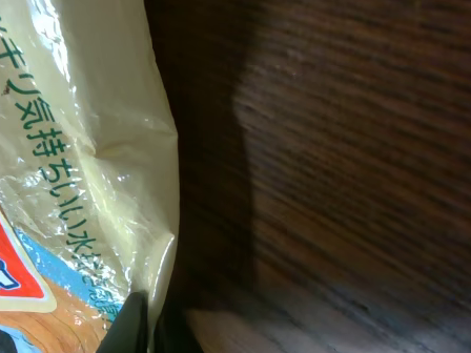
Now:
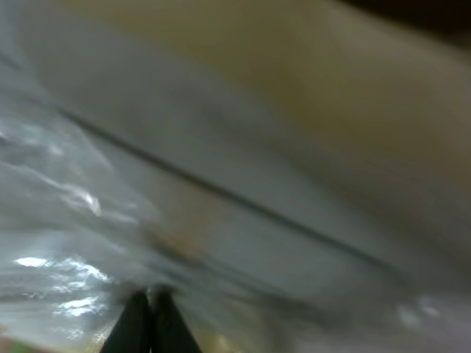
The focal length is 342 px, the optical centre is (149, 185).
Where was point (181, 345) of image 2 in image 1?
on the gripper
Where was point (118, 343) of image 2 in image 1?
on the gripper
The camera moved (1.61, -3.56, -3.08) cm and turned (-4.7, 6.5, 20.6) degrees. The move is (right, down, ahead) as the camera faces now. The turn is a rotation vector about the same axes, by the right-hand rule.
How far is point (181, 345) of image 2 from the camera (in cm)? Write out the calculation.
In image 1: it moves with the camera, so can't triangulate
Depth by eye ≈ 6.4 cm
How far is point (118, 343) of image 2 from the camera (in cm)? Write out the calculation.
In image 1: it moves with the camera, so can't triangulate
Depth by eye ≈ 6.5 cm
